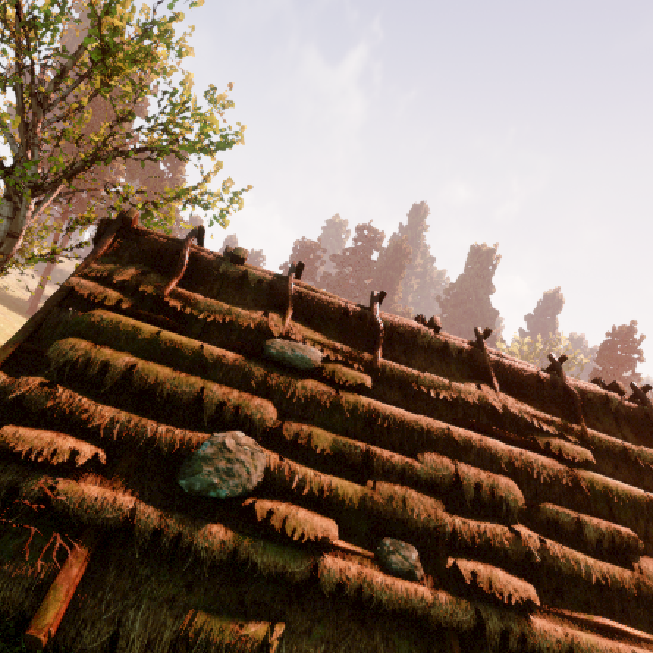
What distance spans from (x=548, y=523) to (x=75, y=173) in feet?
46.3

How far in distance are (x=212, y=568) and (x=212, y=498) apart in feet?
2.42

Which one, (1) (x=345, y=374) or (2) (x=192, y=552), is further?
(1) (x=345, y=374)

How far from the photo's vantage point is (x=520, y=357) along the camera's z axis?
72.5 meters

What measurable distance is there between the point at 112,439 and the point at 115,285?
2.91 m

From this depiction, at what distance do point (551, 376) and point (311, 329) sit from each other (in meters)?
4.90

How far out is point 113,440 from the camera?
17.7 feet

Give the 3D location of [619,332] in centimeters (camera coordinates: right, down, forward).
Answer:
(3931, 105, 6527)

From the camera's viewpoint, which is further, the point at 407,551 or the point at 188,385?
the point at 188,385

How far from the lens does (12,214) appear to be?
45.8ft

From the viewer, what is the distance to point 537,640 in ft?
17.3

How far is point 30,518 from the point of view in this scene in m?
4.55

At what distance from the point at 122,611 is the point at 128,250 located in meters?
5.90

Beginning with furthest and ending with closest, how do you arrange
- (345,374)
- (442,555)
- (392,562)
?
(345,374), (442,555), (392,562)

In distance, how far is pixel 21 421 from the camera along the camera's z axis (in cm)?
528

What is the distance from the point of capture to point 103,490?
16.0 ft

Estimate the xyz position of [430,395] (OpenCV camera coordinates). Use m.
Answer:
(1.76, 1.21, 8.07)

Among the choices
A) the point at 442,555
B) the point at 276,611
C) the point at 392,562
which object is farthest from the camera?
the point at 442,555

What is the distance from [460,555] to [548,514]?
1814 mm

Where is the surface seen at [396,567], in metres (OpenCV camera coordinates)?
(0.81, 2.83, 5.42)

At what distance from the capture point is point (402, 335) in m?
9.14

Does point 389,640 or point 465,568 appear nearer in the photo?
point 389,640

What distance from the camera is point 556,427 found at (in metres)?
8.43
